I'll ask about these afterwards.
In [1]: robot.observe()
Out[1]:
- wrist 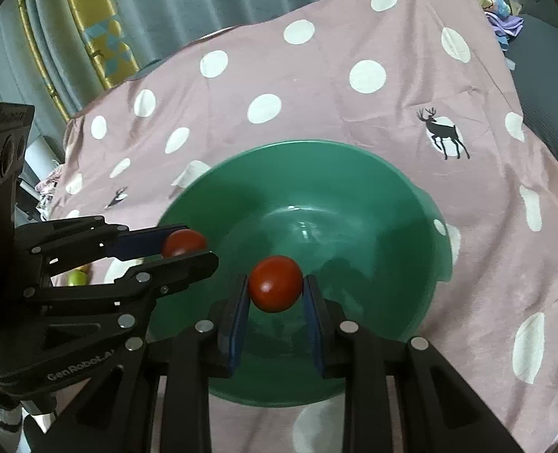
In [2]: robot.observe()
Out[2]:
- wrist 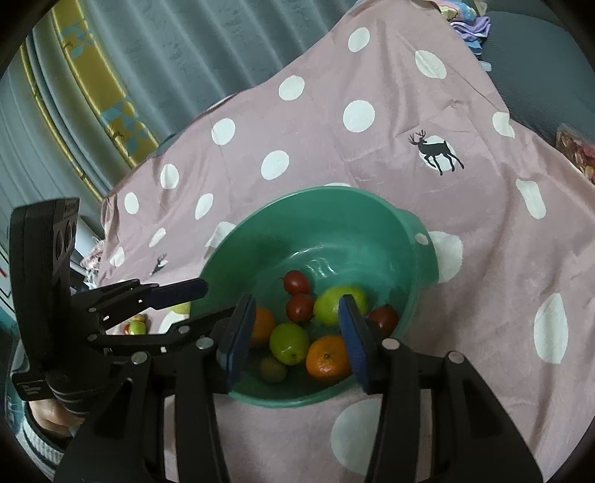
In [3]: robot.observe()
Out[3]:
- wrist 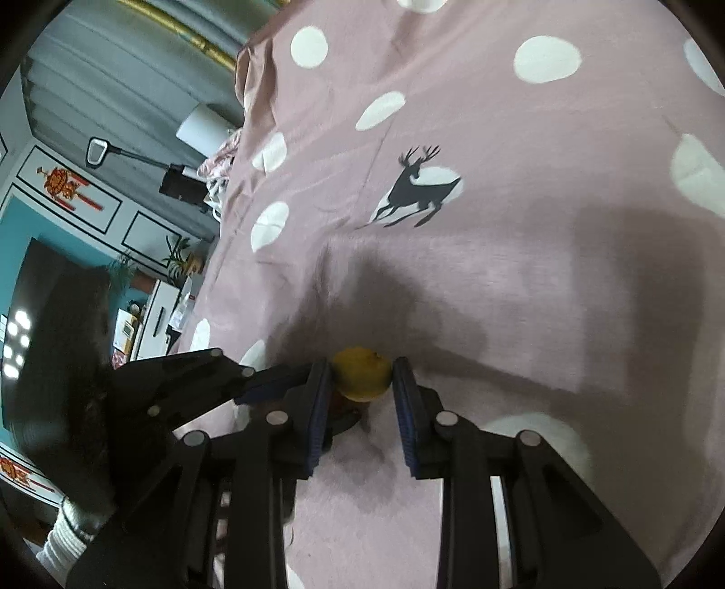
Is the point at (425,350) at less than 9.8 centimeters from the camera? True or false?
False.

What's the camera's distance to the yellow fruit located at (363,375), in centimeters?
11.5 centimeters.

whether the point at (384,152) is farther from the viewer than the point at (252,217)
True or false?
False.

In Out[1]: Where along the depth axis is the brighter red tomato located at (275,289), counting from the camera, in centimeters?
10.9 centimeters.

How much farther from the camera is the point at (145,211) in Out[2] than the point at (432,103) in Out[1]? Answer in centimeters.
30.8 centimeters.

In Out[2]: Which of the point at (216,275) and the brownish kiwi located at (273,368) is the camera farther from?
The point at (216,275).

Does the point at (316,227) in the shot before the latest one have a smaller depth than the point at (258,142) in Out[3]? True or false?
True.

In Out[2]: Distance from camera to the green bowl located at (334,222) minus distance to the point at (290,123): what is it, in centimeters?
-20.4 centimeters.

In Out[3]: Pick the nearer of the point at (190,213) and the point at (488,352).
The point at (488,352).

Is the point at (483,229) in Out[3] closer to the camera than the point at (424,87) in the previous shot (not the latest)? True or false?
True.

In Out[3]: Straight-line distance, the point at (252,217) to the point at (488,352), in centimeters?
35.5 centimeters.

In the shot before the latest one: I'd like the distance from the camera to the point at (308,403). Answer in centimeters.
10.4 centimeters.

